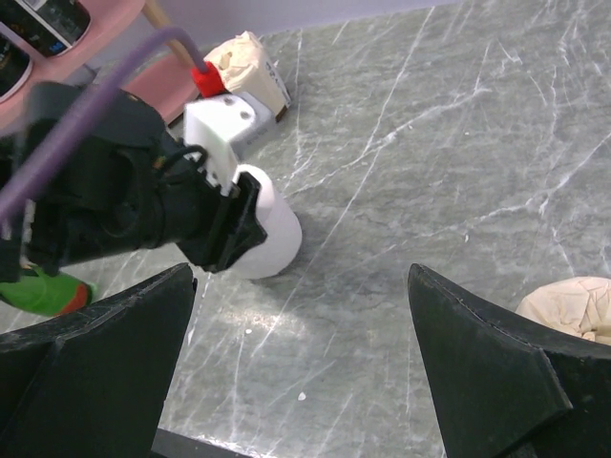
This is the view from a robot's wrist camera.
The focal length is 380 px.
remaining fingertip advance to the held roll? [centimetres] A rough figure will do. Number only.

19

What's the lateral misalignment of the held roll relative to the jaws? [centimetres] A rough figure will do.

4 to the left

